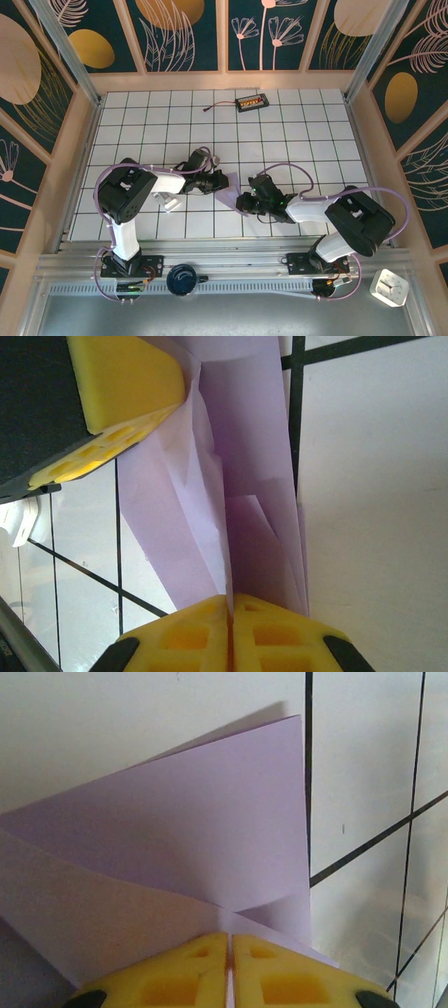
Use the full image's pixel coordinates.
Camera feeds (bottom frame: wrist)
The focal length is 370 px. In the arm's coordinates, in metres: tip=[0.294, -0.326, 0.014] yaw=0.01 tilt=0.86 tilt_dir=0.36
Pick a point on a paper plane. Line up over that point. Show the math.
Paper plane: at (187, 823)
Going straight down, the gripper lands at: (216, 945)
Gap right in the picture ≈ -0.010 m
Gap up in the picture ≈ 0.034 m
Picture right, in the arm's axes = (cos(yaw), sin(yaw)) = (cos(0.01), sin(0.01)) = (1.000, 0.010)
Picture up, in the arm's axes = (-sin(yaw), cos(yaw)) = (-0.010, 1.000)
Move = gap right × picture right + gap up × picture up = -0.010 × (1.000, 0.010) + 0.034 × (-0.010, 1.000) = (-0.010, 0.034) m
New position = tip + move = (0.294, -0.326) + (-0.010, 0.034) = (0.284, -0.292) m
Length of the move = √((-0.010)² + 0.034²) = 0.035 m
Lined up to begin with (within 0.02 m)? 0.035 ≥ 0.02, so no
